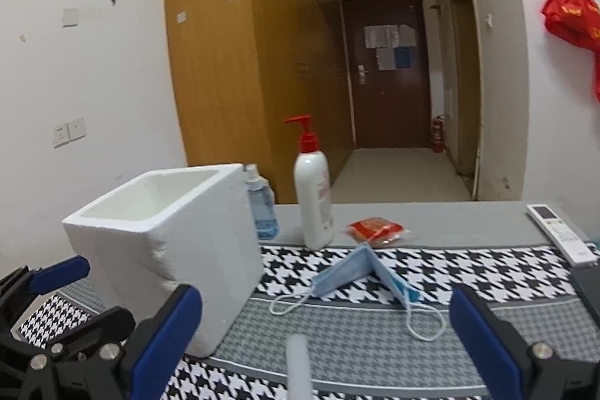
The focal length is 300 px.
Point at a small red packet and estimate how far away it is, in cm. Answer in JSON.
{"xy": [375, 230], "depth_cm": 43.9}
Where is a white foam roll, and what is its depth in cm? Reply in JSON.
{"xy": [300, 381], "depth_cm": 23.1}
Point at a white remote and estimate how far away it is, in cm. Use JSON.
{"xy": [559, 234], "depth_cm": 35.5}
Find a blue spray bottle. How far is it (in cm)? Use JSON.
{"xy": [259, 206], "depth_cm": 48.3}
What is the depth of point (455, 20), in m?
2.097
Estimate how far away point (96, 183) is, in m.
1.041
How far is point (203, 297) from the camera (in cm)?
26.6
